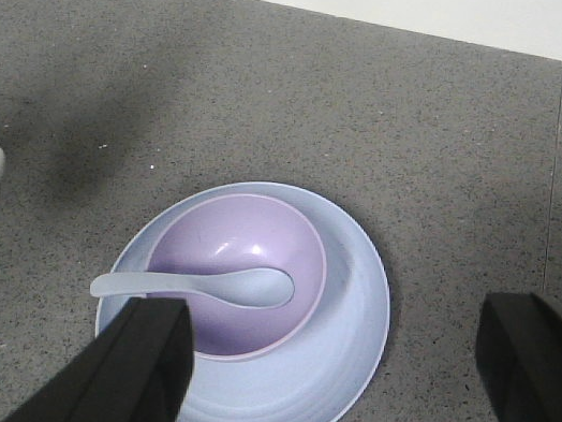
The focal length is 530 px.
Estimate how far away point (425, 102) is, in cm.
56.7
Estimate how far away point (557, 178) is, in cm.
51.1
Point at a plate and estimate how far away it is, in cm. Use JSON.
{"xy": [257, 407], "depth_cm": 37.9}
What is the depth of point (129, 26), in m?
0.635
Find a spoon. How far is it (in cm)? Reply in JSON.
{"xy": [260, 288], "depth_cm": 42.5}
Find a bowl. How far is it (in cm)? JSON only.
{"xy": [234, 232], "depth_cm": 43.6}
